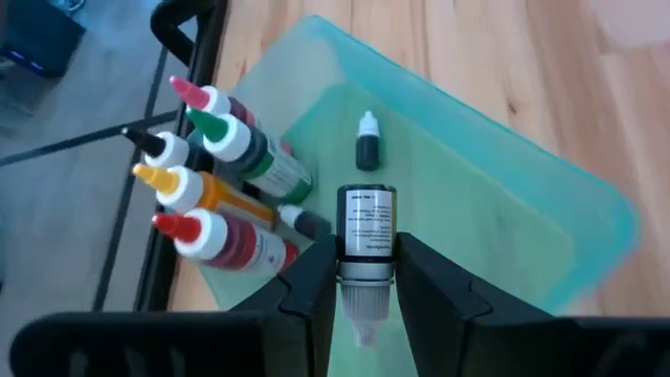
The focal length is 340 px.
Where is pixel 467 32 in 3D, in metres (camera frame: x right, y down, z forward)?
(0.107, -0.130, 0.277)

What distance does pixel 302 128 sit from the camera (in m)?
0.311

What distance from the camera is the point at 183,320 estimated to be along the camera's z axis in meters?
0.035

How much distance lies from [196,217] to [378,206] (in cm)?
13.0

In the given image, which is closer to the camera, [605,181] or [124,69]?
[605,181]

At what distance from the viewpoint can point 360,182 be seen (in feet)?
0.880

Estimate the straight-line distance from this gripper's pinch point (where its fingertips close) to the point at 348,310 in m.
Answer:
0.020

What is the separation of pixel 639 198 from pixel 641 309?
6.2 cm

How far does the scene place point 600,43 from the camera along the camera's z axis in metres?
0.231

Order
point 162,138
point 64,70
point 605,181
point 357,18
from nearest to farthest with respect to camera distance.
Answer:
point 605,181 < point 162,138 < point 357,18 < point 64,70

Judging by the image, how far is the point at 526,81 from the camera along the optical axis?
24.3cm

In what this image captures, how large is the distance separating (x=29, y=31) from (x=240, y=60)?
2.989m

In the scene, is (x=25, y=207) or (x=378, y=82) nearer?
(x=378, y=82)

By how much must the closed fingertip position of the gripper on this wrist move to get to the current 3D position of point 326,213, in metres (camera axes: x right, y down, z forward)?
(-0.019, -0.002, 0.162)

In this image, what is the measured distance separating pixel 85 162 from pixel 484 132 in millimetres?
2374

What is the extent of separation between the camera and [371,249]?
9.8 cm

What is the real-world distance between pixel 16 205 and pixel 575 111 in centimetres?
288.8

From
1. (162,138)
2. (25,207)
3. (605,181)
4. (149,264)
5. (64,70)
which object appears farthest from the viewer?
(64,70)

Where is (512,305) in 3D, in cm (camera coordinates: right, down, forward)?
(3.2, 2.1, 6.1)

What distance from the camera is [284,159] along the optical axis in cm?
24.6

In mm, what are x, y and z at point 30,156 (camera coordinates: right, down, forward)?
(-2076, -238, 2273)

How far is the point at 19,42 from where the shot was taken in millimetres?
2295

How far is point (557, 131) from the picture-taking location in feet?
0.731

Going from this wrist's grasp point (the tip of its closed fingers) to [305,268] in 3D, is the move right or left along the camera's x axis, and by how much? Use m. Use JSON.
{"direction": "left", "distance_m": 0.018}

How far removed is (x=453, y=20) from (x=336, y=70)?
4.24 inches

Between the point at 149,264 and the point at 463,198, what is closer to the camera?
the point at 463,198

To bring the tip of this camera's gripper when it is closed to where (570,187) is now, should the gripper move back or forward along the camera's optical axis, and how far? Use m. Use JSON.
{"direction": "forward", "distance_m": 0.051}
